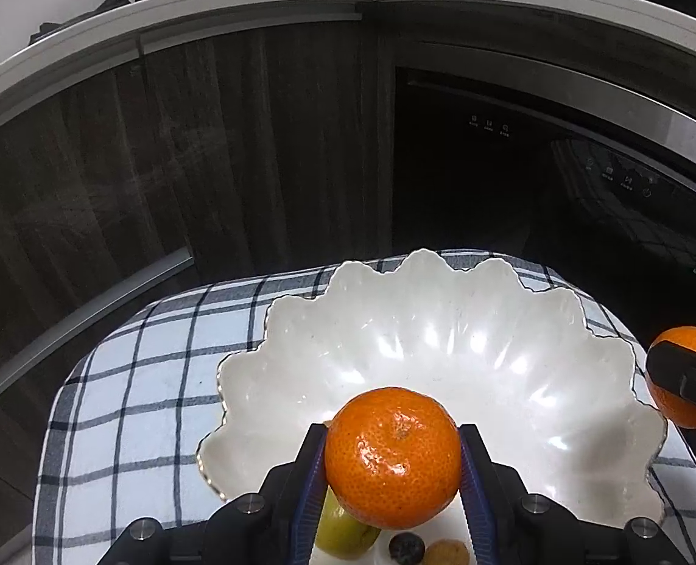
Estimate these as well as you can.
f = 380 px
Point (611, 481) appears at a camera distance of 167 mm.
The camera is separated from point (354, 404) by 105 mm.
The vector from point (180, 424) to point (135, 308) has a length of 353 mm.
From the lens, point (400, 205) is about 740 mm away.
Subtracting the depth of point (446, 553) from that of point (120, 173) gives 274 mm.
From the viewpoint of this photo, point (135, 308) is 538 mm away.
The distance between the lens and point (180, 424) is 265 mm.
